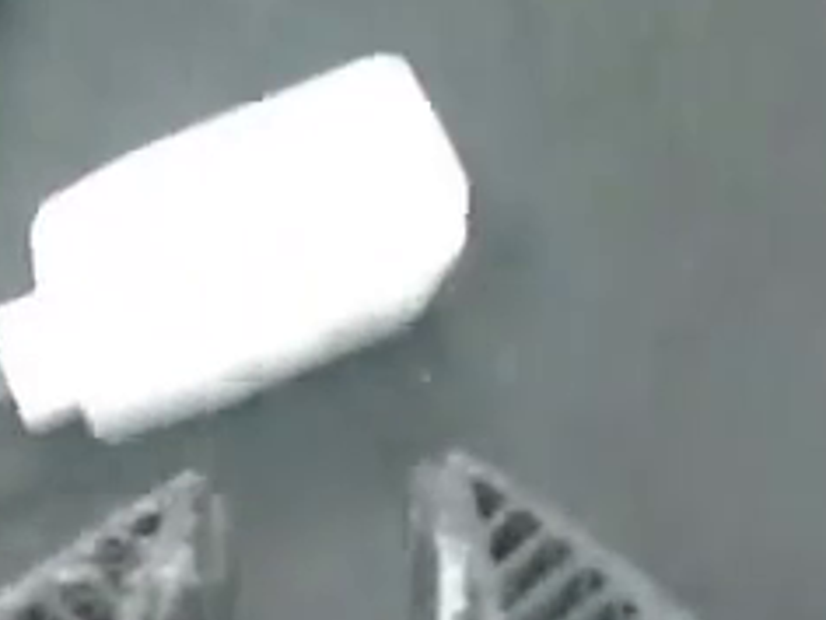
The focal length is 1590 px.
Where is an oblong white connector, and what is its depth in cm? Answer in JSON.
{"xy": [246, 246], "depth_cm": 18.3}
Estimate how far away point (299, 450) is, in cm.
20.4
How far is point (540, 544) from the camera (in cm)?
11.9
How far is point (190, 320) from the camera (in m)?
0.180
